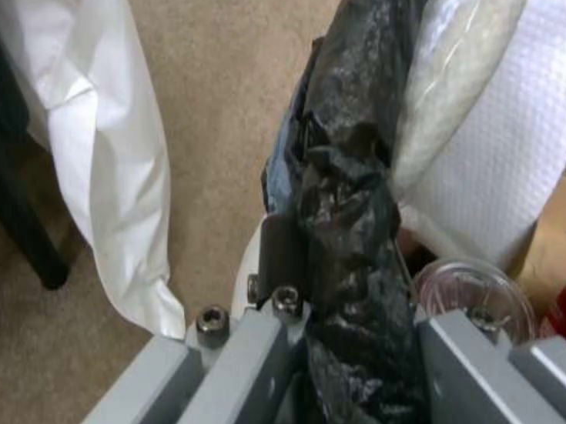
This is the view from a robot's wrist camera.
Operator: What's the camera's distance to the point at column 354, row 343?
Robot: Around 8.9 centimetres.
Operator: Is the point at column 220, row 20 more distant from the camera than 90 centimetres? (Y/N)
Robot: N.
Operator: From the viewpoint of this shot, is the point at column 89, row 365 under 70 centimetres away? (Y/N)
Robot: Y.
Operator: what depth is the point at column 30, row 364 at
Robot: Around 37.3 centimetres.
Operator: Estimate how far from the lens the point at column 197, row 33 is.
Robot: Around 59.1 centimetres.
Operator: I want to know how far the point at column 218, row 67 is from the camera.
Robot: Around 57.2 centimetres.
Operator: Check whether the distance from the camera to the point at column 96, row 388 is below 20 centimetres. (Y/N)
Robot: N.
Operator: Kindly provide the distance between the point at column 197, row 33 and the point at column 30, row 364.
Robot: Around 40.9 centimetres.
